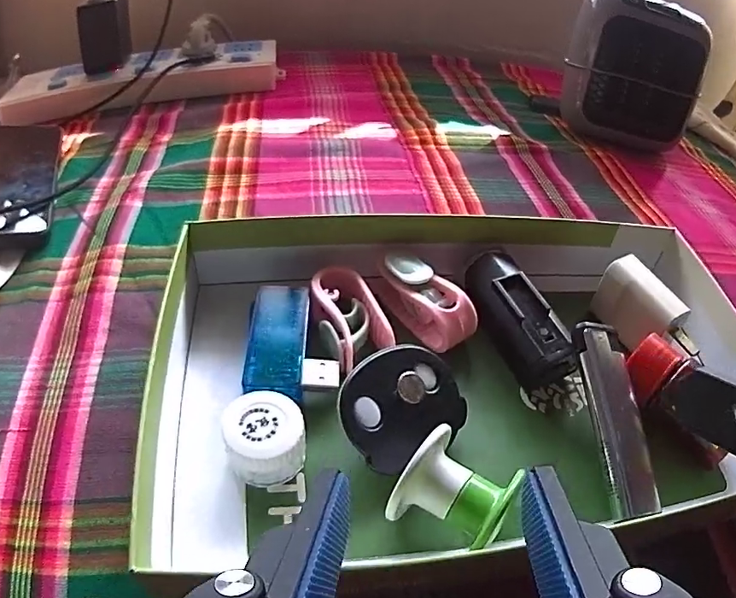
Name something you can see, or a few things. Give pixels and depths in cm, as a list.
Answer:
- white round screw cap [263, 441]: 15.8 cm
- plaid pink-and-green cloth [75, 449]: 17.1 cm
- translucent blue USB stick [277, 340]: 19.3 cm
- white-and-green plastic spool [451, 492]: 14.2 cm
- black cylindrical casing [519, 330]: 20.4 cm

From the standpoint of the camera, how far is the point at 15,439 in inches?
6.76

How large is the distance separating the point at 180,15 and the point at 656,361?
550 millimetres

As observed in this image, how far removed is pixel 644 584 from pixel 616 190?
1.084 ft

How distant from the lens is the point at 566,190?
331 millimetres

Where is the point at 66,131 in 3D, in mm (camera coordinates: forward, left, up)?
(362, 247, 139)

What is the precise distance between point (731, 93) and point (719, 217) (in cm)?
31.8

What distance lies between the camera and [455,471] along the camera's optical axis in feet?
0.478

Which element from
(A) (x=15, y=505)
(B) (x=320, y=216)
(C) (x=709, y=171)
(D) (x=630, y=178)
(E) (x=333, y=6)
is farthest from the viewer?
(E) (x=333, y=6)

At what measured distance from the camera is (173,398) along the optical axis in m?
0.178

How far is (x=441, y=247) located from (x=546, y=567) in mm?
168

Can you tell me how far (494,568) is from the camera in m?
0.131

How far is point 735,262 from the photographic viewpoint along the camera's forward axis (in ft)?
0.965

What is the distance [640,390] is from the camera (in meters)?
0.185

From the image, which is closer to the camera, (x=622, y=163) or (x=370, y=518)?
(x=370, y=518)

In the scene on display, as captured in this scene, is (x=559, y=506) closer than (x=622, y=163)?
Yes

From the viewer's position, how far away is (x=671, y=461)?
7.08 inches

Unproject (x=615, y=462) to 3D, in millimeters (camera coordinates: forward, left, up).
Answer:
(162, -85, -56)
